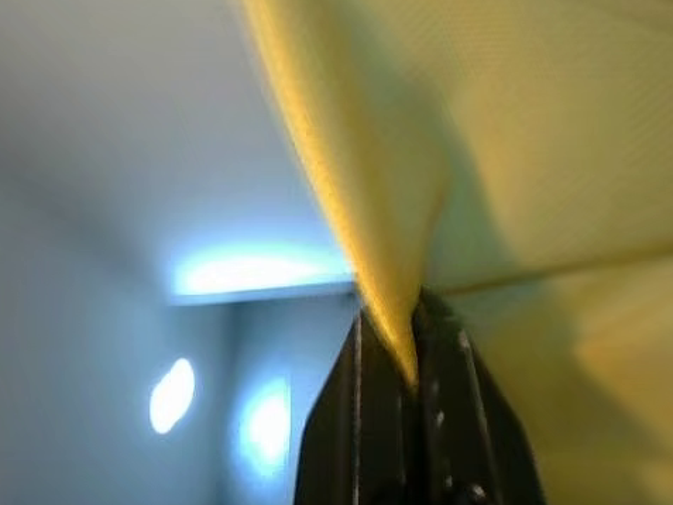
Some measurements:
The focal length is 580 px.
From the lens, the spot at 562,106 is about 0.10 metres away.
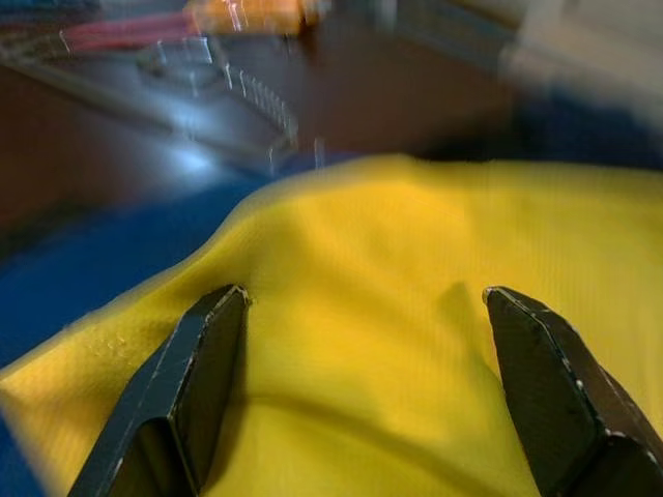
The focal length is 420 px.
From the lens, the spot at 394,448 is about 0.09 metres away.
